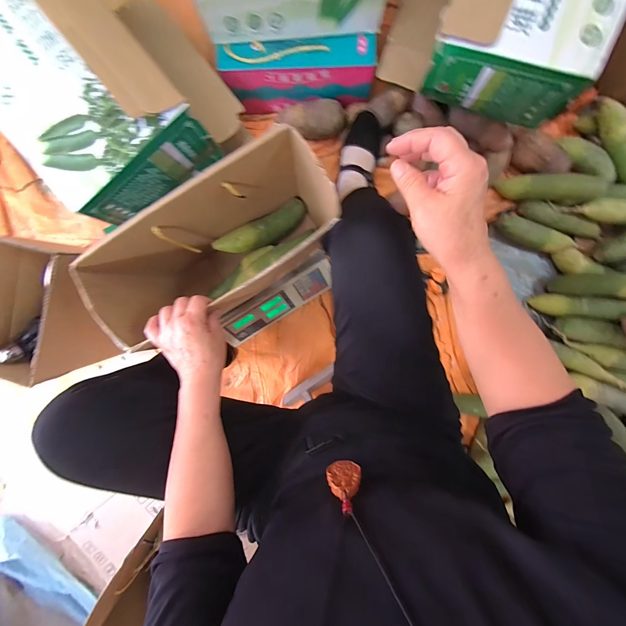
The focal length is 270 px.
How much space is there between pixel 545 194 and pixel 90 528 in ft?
5.12

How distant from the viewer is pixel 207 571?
0.26 meters

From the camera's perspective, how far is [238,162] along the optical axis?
14.53 inches

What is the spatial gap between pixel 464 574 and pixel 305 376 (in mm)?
579

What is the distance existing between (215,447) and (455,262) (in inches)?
13.51

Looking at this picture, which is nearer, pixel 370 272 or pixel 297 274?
pixel 370 272

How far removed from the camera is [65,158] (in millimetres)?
451

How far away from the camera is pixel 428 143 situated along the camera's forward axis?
0.22 metres

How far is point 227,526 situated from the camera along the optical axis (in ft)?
1.06

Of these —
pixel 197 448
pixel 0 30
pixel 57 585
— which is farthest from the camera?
pixel 57 585

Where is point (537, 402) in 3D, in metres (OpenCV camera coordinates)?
(0.210, 0.084, 0.249)

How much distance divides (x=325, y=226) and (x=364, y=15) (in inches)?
19.80

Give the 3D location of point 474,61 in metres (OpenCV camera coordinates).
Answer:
(0.277, -0.432, 0.457)

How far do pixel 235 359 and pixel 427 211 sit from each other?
654 millimetres

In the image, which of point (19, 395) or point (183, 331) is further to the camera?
point (19, 395)

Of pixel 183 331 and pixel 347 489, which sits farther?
pixel 183 331

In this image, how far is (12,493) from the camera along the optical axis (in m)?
0.82

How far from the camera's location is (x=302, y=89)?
629 mm

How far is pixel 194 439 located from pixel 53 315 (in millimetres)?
419

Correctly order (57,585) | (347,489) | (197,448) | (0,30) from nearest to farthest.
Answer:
(347,489) < (197,448) < (0,30) < (57,585)

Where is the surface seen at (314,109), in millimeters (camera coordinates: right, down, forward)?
(5, -480, 628)

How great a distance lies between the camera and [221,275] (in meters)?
0.64

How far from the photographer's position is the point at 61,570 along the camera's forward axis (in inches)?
31.91
